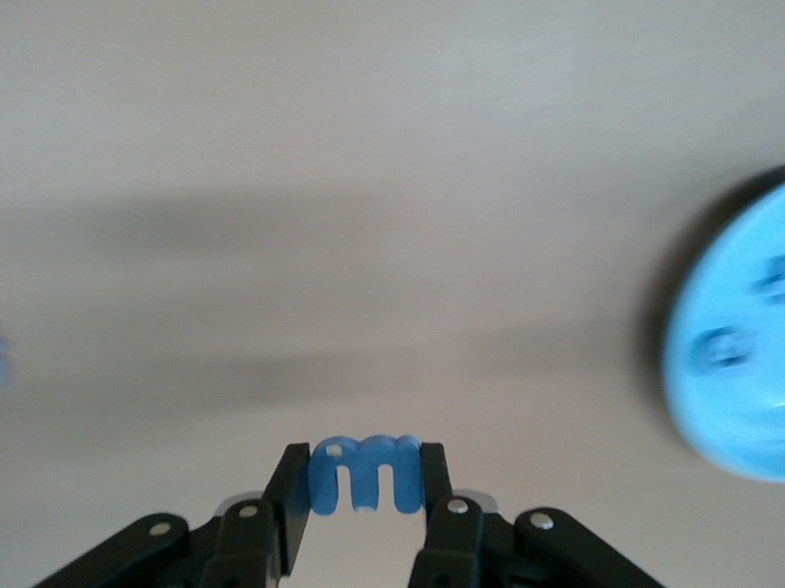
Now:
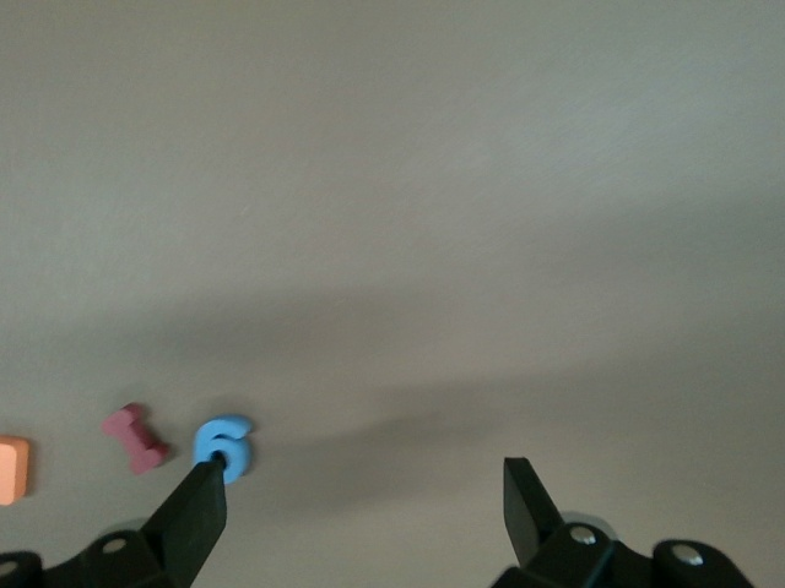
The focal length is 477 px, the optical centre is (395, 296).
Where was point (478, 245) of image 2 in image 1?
[194, 201]
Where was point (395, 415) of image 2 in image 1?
[120, 341]
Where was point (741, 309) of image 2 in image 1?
[423, 282]
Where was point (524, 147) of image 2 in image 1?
[237, 116]
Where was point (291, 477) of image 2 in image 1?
[26, 386]
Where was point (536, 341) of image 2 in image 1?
[245, 290]
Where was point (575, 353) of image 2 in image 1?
[280, 304]
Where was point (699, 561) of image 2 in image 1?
on the gripper
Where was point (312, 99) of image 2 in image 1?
[24, 35]
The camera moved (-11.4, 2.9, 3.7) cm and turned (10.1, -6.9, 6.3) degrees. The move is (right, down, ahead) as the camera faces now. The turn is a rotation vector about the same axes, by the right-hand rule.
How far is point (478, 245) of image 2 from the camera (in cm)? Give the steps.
Match in image 1: (194, 201)
Lens distortion: small
Corrected for the turn = (194, 201) rotated by (-10.1, 6.9, -6.3) degrees = (257, 307)
Disparity in x = 257 - 478 = -221 px
Pixels from centre = 257 - 395 = -138 px
Depth = (focal length * move right - pixels from centre * move ahead) / disparity = (477 * (-11.4) - (-138) * 3.7) / (-221) = (-5437.8 - (-510.6)) / (-221) = -4927.2 / (-221) = 22.3 cm
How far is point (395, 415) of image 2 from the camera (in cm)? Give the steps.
Match in image 1: (120, 341)
Lens distortion: small
Corrected for the turn = (120, 341) rotated by (-10.1, 6.9, -6.3) degrees = (194, 449)
Disparity in x = 194 - 395 = -201 px
Pixels from centre = 194 - 395 = -201 px
Depth = (focal length * move right - pixels from centre * move ahead) / disparity = (477 * (-11.4) - (-201) * 3.7) / (-201) = (-5437.8 - (-743.7)) / (-201) = -4694.1 / (-201) = 23.4 cm
